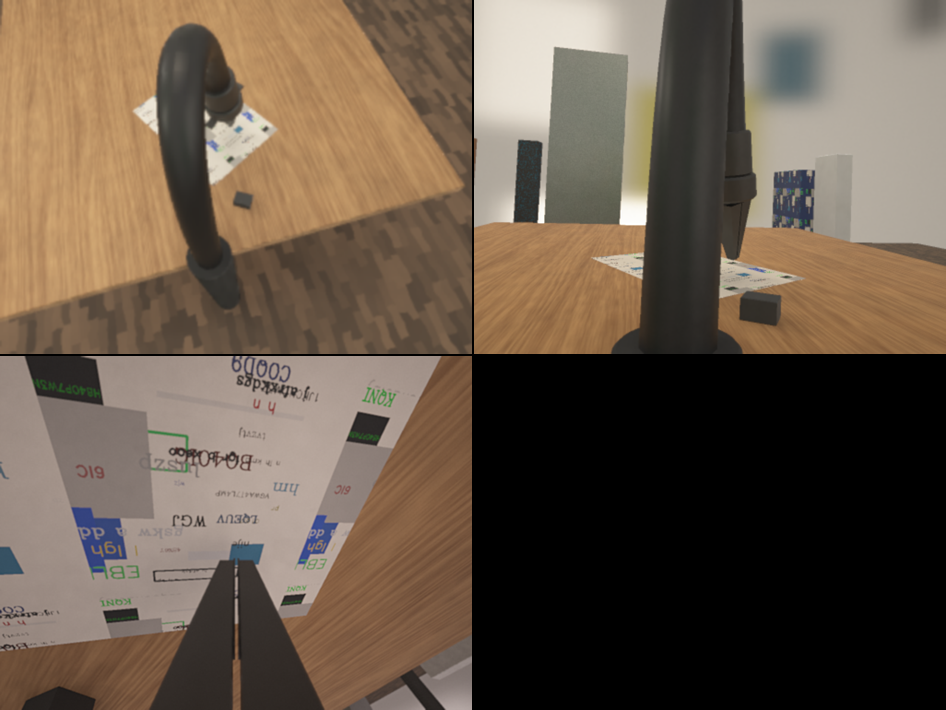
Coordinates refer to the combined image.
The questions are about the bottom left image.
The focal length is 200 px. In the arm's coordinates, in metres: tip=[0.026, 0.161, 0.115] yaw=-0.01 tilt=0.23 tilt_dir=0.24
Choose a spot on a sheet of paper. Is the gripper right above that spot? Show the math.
Sheet of paper: at (182, 481)
Where the gripper would land: (226, 538)
Gap right in the picture ≈ -0.018 m
Gap up in the picture ≈ 0.034 m
Picture right, in the arm's axes = (cos(yaw), sin(yaw)) = (cos(-0.01), sin(-0.01)) = (1.000, -0.010)
Picture up, in the arm's axes = (-sin(yaw), cos(yaw)) = (0.010, 1.000)
Move = gap right × picture right + gap up × picture up = -0.018 × (1.000, -0.010) + 0.034 × (0.010, 1.000) = (-0.018, 0.034) m
New position = tip + move = (0.026, 0.161) + (-0.018, 0.034) = (0.008, 0.195) m
Length of the move = √((-0.018)² + 0.034²) = 0.038 m
Lined up (within 0.02 m)? 0.038 ≥ 0.02, so no
